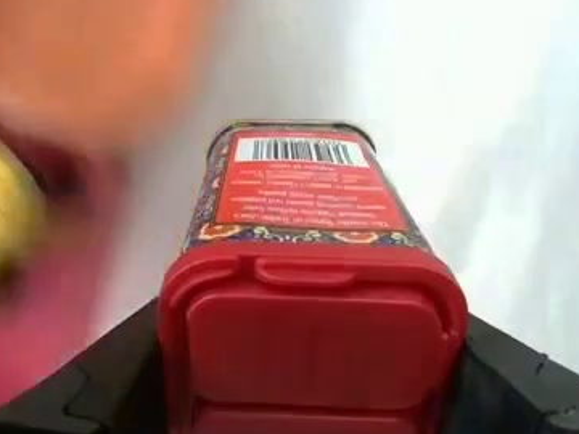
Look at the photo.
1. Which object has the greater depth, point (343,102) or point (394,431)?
point (343,102)
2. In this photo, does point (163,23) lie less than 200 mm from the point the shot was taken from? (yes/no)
no
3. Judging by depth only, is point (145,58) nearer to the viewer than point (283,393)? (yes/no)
no
